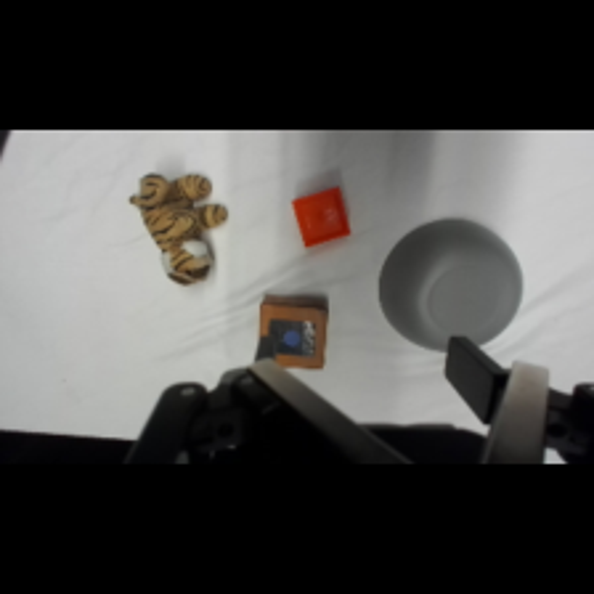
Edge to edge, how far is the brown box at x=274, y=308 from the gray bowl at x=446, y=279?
Around 0.069 m
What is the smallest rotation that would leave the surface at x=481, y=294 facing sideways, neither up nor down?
Around 87 deg
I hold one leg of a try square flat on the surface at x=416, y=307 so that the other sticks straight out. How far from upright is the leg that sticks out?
Around 26 deg
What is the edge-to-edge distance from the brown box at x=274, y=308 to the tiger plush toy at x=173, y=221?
Around 0.079 m
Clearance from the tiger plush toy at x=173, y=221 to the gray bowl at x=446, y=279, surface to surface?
Around 0.212 m
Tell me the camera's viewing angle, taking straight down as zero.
Around 15 deg
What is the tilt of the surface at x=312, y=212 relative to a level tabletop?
Around 3 deg
